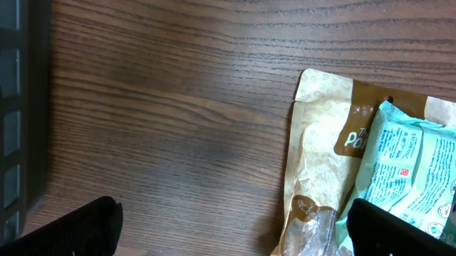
Input: Pushed sideways the long way to the frame's border, which border does the tan snack bag @ (324,163) hit, right or left?
Output: left
Input: Within the frame, could more equal-width items be lined up side by side to the left of the teal packet @ (412,171) than to its right?
Output: yes
Input: If the image were rotated by four quarter turns, would the tan snack bag @ (324,163) sit on the right or left?
Output: right
